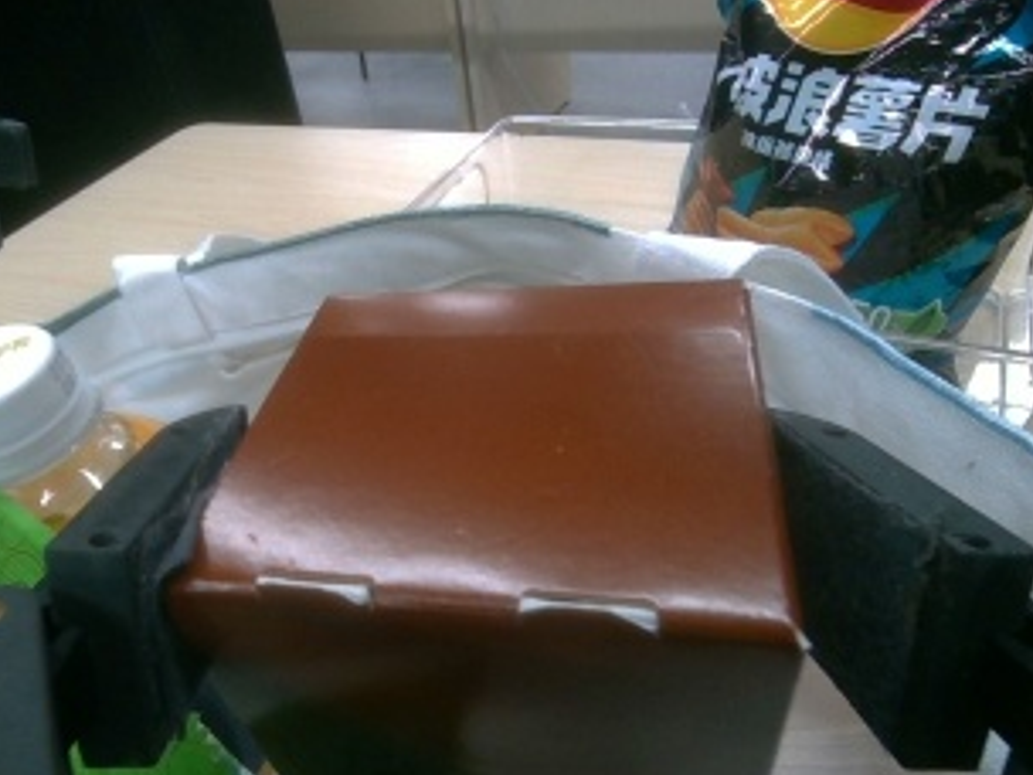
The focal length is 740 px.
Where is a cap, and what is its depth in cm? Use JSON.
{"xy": [1, 402], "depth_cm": 13.4}
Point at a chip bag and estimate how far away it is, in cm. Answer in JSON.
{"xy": [902, 103], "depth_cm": 24.5}
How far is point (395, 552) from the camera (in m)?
0.069
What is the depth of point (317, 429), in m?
0.085
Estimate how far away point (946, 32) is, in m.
0.235
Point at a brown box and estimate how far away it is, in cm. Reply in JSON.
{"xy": [480, 596], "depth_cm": 6.5}
